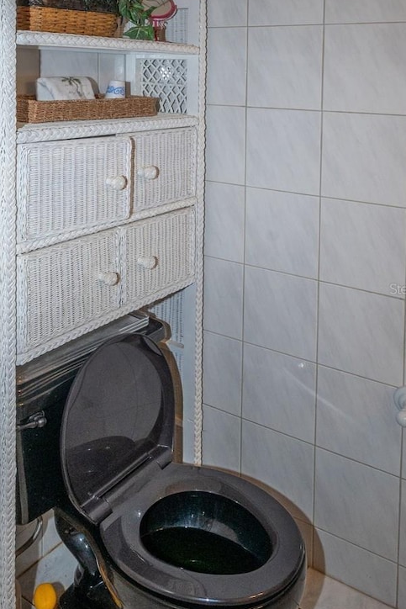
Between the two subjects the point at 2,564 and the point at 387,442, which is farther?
the point at 387,442

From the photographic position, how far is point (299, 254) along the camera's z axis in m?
1.87

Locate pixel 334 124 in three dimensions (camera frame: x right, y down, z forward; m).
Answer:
(0.32, -0.44, 1.74)

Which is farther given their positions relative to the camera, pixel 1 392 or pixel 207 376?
pixel 207 376

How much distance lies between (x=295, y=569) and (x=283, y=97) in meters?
1.12

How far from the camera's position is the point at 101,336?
170cm

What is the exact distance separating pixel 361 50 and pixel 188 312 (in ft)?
2.72

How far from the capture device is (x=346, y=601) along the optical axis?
1.96 m

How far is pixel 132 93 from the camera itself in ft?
6.47

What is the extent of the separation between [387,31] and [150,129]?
589mm

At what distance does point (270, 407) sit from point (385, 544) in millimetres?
468

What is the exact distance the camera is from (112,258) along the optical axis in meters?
1.63

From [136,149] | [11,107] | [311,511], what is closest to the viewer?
[11,107]

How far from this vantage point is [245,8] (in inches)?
71.5

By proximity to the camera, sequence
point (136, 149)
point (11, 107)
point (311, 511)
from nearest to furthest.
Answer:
point (11, 107)
point (136, 149)
point (311, 511)

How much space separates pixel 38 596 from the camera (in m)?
1.72

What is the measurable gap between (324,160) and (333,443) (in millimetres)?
756

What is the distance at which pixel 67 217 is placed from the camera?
148 centimetres

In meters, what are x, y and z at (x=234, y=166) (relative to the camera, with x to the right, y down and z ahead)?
(0.09, -0.38, 1.94)

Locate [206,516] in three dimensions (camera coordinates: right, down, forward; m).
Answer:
(0.01, 0.51, 1.70)

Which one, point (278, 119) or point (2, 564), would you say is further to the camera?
point (278, 119)

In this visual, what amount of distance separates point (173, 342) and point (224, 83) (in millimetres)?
748

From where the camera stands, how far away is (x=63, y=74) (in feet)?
5.93
